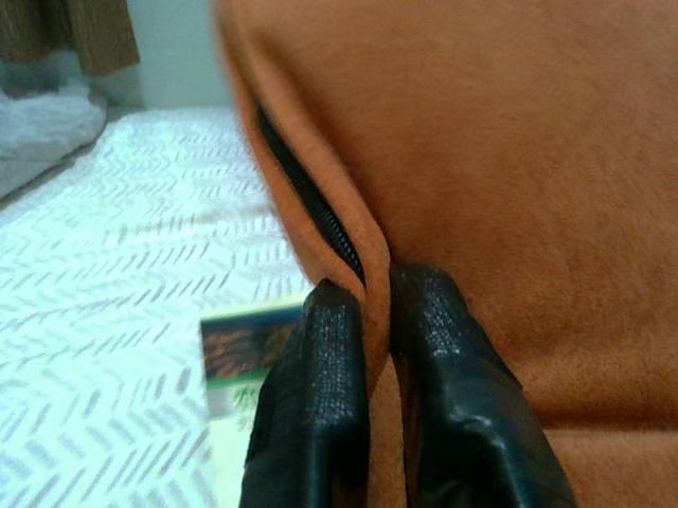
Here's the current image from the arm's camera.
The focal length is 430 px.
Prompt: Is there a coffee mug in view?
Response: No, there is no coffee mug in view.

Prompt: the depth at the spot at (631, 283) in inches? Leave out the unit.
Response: 3.5

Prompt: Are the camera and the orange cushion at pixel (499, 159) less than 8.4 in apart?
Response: Yes.

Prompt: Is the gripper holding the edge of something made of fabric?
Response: Yes, the gripper is pinching the edge of a piece of fabric.

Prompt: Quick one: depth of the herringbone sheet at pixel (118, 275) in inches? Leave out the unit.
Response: 20.7

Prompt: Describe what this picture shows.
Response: A black two-fingered gripper pinches the zippered edge of an orange-brown fabric item above a white patterned cloth, with a printed card or booklet lying behind the fingers.

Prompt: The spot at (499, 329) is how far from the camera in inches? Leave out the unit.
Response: 3.6

